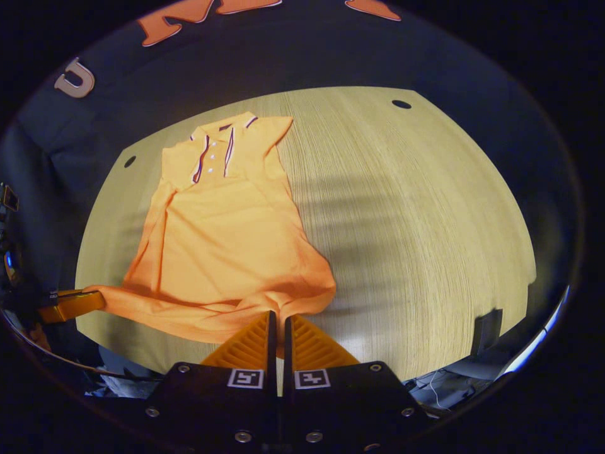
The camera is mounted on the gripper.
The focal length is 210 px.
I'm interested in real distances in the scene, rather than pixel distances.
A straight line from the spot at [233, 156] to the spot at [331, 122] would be 218 mm long.
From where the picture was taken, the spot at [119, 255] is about 269 mm away.
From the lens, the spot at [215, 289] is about 226 mm away.
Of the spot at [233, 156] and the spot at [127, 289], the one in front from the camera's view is the spot at [127, 289].
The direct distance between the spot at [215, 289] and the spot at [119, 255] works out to 251 mm.
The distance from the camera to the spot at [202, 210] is 283 mm.
